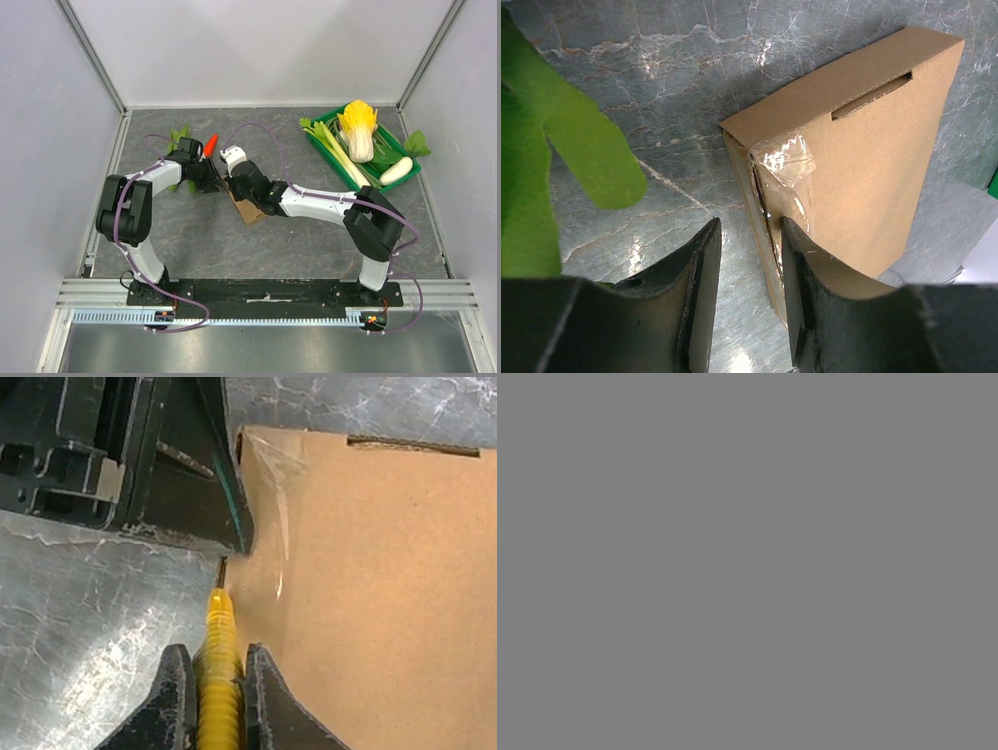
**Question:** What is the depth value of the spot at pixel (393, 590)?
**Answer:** 8.6 inches

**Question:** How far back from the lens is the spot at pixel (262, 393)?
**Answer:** 10.5 inches

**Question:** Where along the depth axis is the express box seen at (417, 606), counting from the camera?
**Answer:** 8.5 inches

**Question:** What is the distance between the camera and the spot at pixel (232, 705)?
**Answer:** 4.6 inches

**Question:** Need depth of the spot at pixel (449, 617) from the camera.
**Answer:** 8.5 inches

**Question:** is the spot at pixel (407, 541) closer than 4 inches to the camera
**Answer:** no

